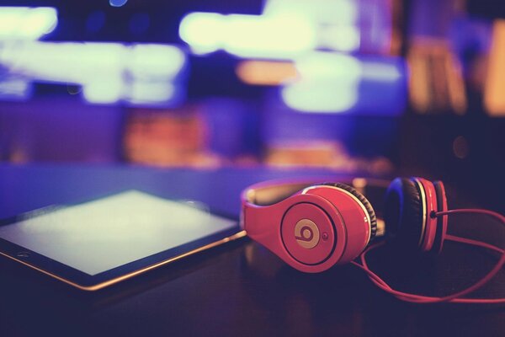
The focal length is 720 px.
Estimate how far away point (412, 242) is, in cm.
76.6
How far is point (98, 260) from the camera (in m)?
0.73
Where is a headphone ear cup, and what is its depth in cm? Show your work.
Position in the image: (404, 214)
Edges: (401, 178), (406, 249)
Size in pixels = √((406 - 401)² + (249 - 178)²) = 71 px
True size ≈ 7.7 cm
Depth = focal length × true size / size in pixels = 720 × 7.7 / 71 = 78.1 cm
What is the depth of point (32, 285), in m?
0.71
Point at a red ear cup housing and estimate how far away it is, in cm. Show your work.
Position in the image: (349, 216)
Edges: (332, 183), (364, 247)
Size in pixels = √((364 - 332)² + (247 - 183)²) = 72 px
True size ≈ 7.2 cm
Depth = focal length × true size / size in pixels = 720 × 7.2 / 72 = 72.0 cm
